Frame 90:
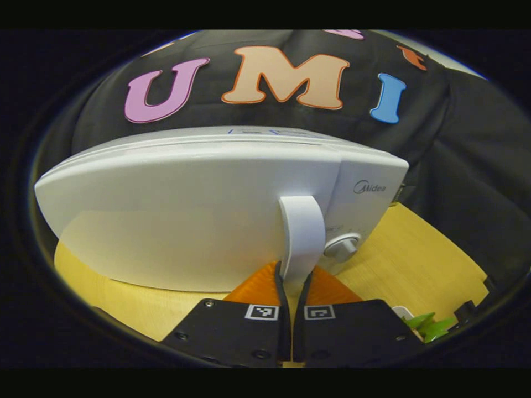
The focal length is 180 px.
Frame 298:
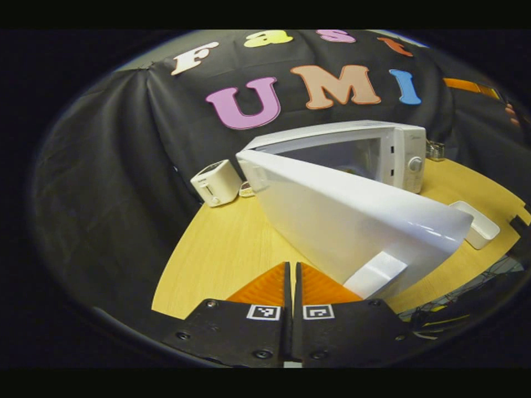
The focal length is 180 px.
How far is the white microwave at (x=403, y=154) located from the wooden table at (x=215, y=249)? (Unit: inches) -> 20.5
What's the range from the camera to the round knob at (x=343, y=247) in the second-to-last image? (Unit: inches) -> 5.8
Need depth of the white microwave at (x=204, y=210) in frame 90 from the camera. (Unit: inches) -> 4.1
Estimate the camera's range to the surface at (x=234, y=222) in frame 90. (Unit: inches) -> 4.4
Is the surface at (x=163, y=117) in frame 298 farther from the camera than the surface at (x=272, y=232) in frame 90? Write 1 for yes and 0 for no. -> 1
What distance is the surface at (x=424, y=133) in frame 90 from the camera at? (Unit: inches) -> 17.4
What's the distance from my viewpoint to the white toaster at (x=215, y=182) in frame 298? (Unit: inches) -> 24.3
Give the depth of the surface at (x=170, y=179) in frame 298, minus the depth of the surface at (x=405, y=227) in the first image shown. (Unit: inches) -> 16.4
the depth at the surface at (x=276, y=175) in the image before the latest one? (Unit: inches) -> 3.8
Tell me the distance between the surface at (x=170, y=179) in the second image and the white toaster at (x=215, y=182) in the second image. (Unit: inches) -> 13.2
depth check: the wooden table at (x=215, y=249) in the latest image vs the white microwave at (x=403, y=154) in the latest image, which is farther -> wooden table
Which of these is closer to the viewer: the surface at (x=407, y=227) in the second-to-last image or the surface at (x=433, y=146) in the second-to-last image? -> surface at (x=407, y=227) in the second-to-last image
